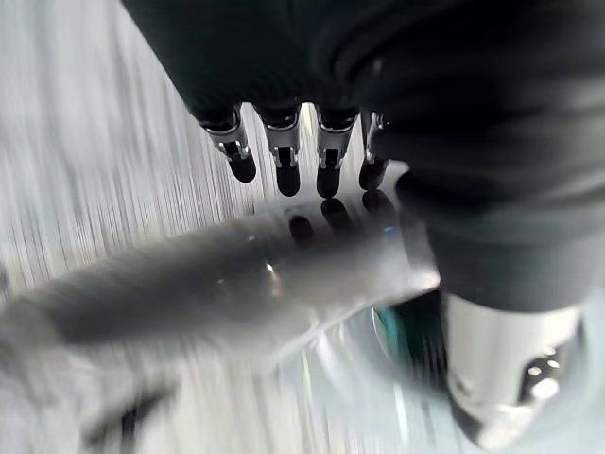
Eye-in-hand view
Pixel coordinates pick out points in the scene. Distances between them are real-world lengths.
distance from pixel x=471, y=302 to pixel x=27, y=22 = 677 millimetres
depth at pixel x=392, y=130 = 68 millimetres
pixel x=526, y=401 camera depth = 102 millimetres
